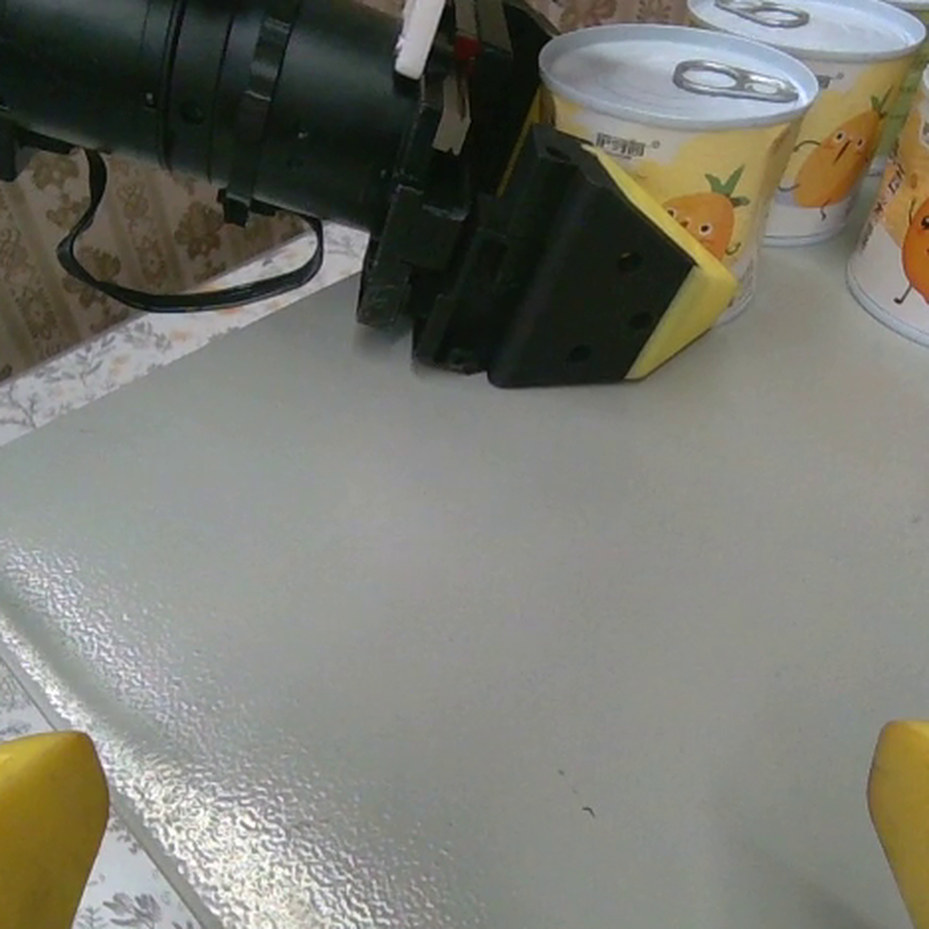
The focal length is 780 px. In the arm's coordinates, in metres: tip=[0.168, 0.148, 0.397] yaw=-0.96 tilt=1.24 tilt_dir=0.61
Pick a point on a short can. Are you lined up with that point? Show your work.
Short can: at (858, 44)
Going straight down, the gripper lands at: (482, 877)
Error right in the image ≈ 0.112 m
Error up in the image ≈ 0.207 m
Image right, in the arm's axes = (cos(yaw), sin(yaw)) = (cos(-0.96), sin(-0.96)) = (0.574, -0.819)
Image up, in the arm's axes = (-sin(yaw), cos(yaw)) = (0.819, 0.574)
Move = error right × image right + error up × image up = 0.112 × (0.574, -0.819) + 0.207 × (0.819, 0.574) = (0.234, 0.027) m
Goal = tip + move = (0.168, 0.148) + (0.234, 0.027) = (0.402, 0.175) m
Distance to move = √(0.234² + 0.027²) = 0.236 m
Lined up (within 0.02 m)? 0.236 ≥ 0.02, so no
